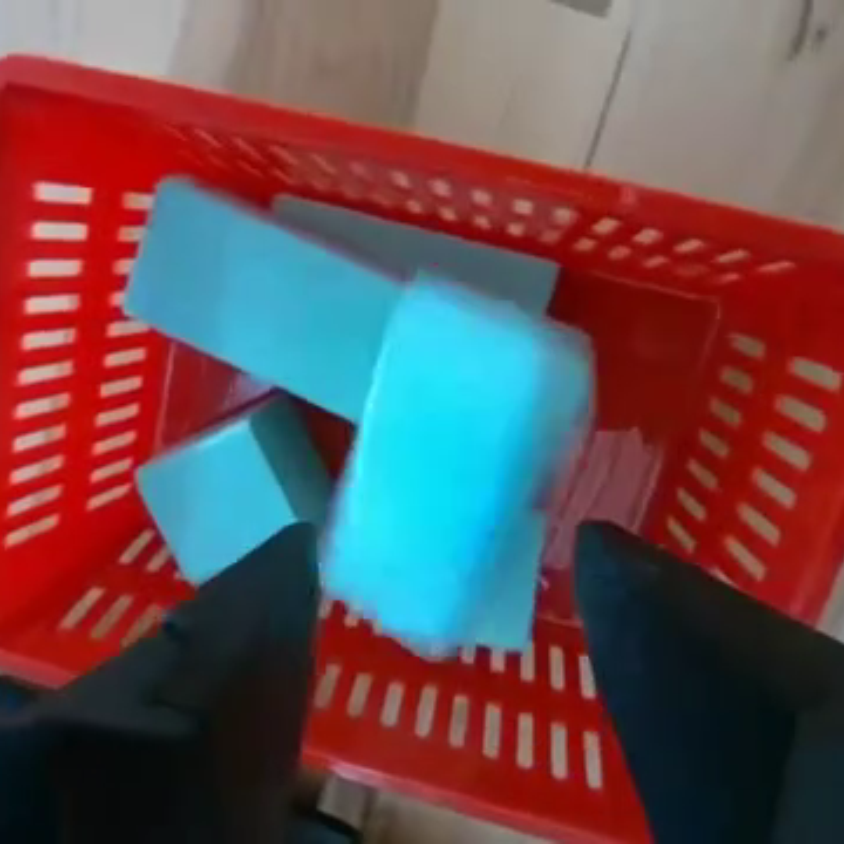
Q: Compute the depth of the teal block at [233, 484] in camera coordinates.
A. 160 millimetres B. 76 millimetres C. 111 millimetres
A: A
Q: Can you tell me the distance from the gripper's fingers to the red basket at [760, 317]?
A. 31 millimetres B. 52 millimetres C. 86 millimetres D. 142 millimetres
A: C
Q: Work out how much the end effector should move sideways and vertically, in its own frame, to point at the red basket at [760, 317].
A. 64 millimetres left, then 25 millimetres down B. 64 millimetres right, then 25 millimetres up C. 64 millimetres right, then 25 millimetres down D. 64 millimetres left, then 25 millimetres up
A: B
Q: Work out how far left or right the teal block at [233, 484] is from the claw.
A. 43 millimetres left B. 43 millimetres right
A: A
